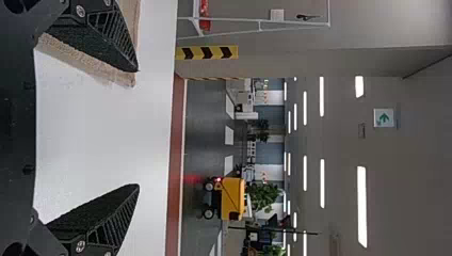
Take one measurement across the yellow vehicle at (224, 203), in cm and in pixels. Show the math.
True size ≈ 74.1 cm
Edges: (224, 177), (224, 219)
Apparent size = 219 - 177 = 42 px
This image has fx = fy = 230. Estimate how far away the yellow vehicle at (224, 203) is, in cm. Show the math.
Depth = focal length * true size / apparent size = 230 * 74.1 / 42 = 405.8 cm
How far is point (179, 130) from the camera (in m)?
3.116
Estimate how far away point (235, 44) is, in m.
2.190
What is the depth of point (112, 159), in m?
0.352
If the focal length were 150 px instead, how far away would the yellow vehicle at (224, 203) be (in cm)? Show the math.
Depth = focal length * true size / apparent size = 150 * 74.1 / 42 = 264.6 cm
